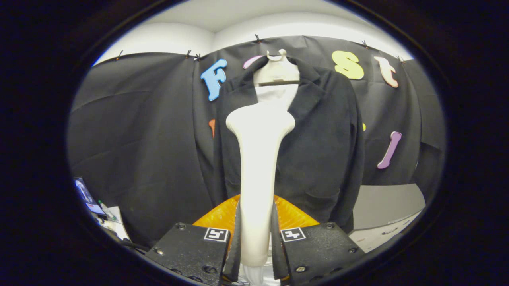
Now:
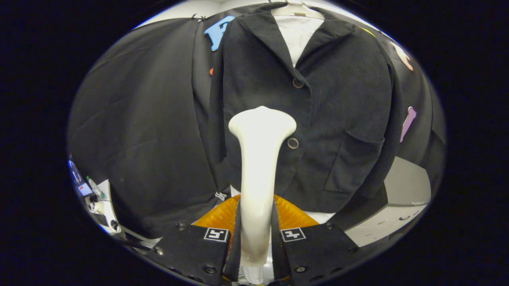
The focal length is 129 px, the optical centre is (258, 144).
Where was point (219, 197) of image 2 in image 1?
hidden
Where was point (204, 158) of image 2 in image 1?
[208, 199]
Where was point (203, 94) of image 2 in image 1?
[205, 145]
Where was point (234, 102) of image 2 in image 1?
[233, 174]
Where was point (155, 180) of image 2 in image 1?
[163, 215]
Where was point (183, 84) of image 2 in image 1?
[186, 134]
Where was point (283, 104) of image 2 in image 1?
hidden
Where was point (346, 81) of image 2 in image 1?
[312, 161]
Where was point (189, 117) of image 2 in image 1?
[194, 164]
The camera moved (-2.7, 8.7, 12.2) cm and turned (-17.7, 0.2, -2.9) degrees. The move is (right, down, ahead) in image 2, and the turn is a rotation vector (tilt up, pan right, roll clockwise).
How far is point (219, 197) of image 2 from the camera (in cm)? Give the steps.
Same point in image 1: hidden, so can't triangulate
Depth ≈ 130.5 cm
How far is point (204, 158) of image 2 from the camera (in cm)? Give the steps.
Same point in image 1: (208, 199)
Lens distortion: too large to triangulate
Depth ≈ 98.3 cm
